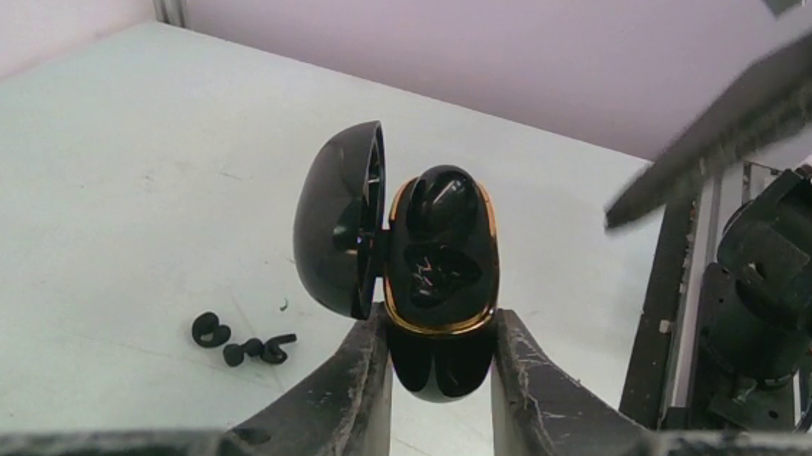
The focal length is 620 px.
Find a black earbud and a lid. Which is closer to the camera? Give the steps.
Black earbud: at (211, 333), depth ~ 43.0 cm
Lid: at (339, 217), depth ~ 11.1 cm
Depths: 11.1 < 43.0
Closer: lid
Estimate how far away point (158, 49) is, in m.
0.75
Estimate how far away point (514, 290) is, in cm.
49.9
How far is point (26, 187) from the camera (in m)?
0.53
